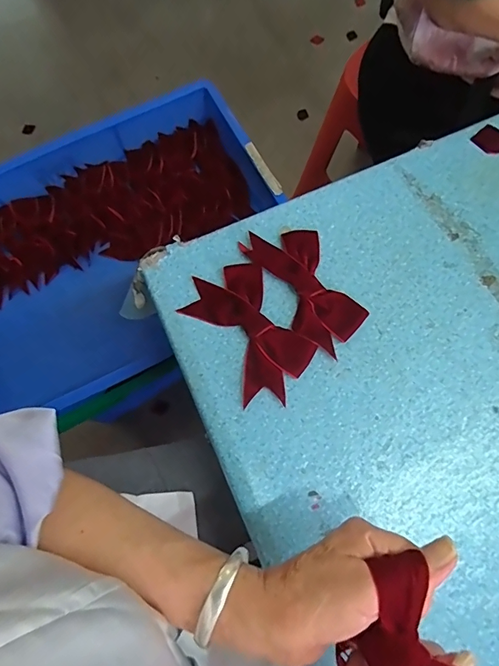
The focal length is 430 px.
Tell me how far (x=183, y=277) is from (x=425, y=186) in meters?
0.275

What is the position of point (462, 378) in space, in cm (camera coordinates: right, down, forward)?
(20.0, 4.3, 40.3)

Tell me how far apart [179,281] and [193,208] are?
0.980 ft

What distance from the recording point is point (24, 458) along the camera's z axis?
28.0 centimetres

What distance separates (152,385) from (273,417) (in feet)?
2.358

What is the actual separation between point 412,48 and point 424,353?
0.407 meters

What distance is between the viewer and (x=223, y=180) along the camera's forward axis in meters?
0.701

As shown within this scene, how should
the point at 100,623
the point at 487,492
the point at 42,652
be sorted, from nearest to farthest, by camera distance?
the point at 42,652
the point at 100,623
the point at 487,492

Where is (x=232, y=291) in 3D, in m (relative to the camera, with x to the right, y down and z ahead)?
(-0.016, -0.041, 0.423)

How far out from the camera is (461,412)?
1.294 ft

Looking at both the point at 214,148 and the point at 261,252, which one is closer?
the point at 261,252

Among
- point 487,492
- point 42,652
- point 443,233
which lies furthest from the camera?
point 443,233

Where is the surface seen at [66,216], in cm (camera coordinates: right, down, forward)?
(-29.4, -18.7, 69.1)

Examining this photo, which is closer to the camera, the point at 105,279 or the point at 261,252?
the point at 261,252

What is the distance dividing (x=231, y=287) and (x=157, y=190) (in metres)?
0.352

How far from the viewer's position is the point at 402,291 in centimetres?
42.9

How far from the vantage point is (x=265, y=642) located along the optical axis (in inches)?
9.98

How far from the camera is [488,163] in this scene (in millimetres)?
465

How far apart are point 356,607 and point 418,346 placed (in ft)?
0.805

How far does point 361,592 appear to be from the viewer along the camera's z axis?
24.3 cm

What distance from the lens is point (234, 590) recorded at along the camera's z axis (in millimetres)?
264

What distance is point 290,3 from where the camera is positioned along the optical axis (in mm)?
1430

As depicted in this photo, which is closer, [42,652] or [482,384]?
[42,652]
